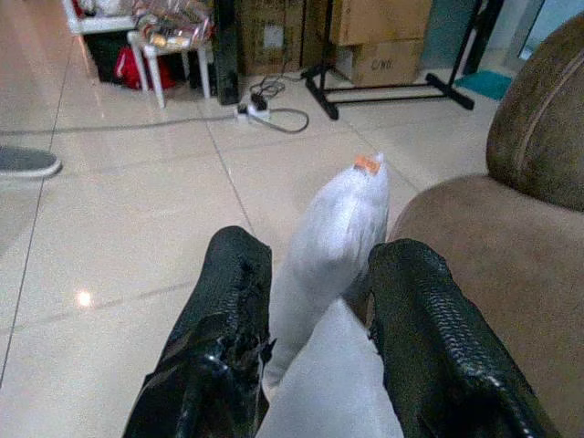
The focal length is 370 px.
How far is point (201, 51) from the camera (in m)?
1.454
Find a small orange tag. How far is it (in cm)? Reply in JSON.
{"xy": [363, 163], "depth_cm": 60.0}
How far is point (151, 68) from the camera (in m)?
1.422
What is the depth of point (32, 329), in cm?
78.1
